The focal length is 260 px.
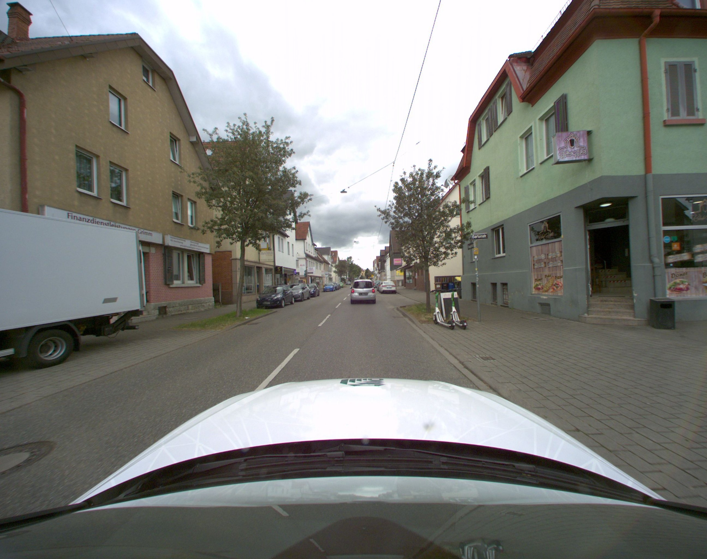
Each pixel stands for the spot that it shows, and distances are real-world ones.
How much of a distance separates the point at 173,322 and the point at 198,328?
2319mm

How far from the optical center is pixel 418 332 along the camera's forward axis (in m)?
7.73

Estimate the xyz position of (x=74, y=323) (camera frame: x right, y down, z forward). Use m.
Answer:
(-6.21, 0.99, 5.78)

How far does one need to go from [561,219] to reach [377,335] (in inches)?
278

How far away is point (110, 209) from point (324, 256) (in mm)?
61860

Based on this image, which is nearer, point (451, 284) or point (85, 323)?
point (85, 323)

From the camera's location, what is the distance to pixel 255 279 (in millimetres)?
22871

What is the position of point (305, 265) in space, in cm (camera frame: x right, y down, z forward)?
(-861, -208, 4338)

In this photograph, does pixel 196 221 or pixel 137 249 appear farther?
pixel 196 221

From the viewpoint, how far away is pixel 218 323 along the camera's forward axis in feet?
33.6

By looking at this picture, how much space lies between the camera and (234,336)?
26.5 feet

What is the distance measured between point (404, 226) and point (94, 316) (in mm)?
10096

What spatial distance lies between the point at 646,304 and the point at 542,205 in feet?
13.6

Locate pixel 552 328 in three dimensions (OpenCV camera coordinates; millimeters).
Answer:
(5344, 1363, 7284)

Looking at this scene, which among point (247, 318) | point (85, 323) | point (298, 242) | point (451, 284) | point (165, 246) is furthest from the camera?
point (298, 242)

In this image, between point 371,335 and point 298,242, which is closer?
point 371,335

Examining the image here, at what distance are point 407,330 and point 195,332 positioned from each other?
22.7 ft

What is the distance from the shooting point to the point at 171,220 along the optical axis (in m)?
13.0

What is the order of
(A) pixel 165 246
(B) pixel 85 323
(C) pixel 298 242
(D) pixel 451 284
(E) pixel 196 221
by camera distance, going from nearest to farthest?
(B) pixel 85 323, (A) pixel 165 246, (E) pixel 196 221, (D) pixel 451 284, (C) pixel 298 242

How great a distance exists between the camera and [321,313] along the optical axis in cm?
1298

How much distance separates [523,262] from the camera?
34.9 ft

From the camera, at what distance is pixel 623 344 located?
18.0 ft

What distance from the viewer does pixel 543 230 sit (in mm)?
10822
